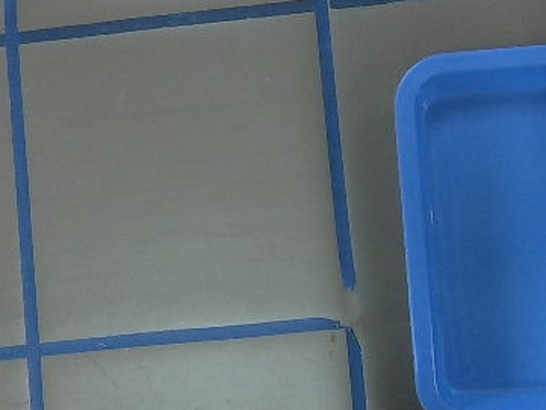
How far does the camera sit from the spot at pixel 200,182? -> 0.53 meters.
How far does the camera sit from the spot at pixel 368,195? -> 0.52 meters.
How far does the camera sit from the spot at pixel 103,152? -> 0.54 meters.
How far does the camera sit from the spot at pixel 327,259? -> 0.52 meters.
How far does the camera sit from the spot at pixel 466,67? -> 0.48 meters.
